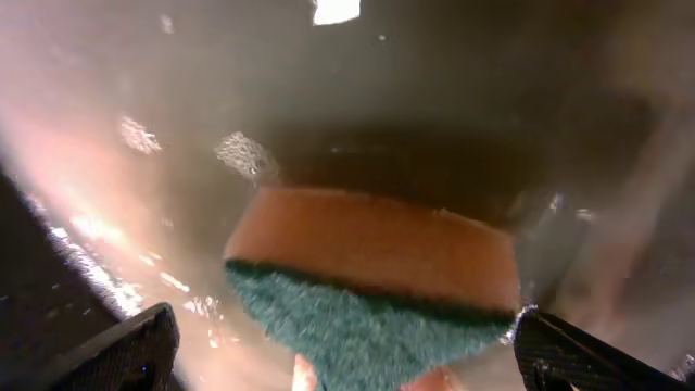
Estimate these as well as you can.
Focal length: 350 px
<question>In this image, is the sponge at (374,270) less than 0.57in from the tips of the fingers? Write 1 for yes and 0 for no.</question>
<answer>0</answer>
